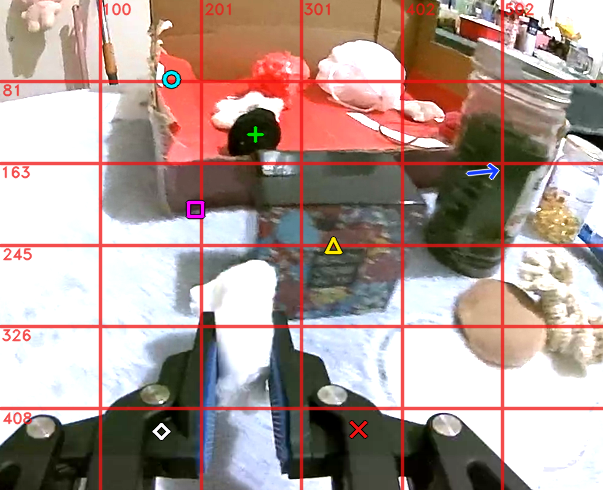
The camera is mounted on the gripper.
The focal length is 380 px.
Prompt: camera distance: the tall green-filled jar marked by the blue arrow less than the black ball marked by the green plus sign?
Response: yes

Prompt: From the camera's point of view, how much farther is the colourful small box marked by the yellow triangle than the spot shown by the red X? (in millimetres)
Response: 75

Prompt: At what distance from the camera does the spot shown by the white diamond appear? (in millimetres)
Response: 72

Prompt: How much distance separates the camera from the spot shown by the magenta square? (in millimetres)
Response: 219

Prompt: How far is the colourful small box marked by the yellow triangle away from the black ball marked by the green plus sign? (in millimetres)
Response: 130

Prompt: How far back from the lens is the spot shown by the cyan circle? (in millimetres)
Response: 314

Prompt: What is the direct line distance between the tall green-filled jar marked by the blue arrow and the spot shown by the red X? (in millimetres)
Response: 153

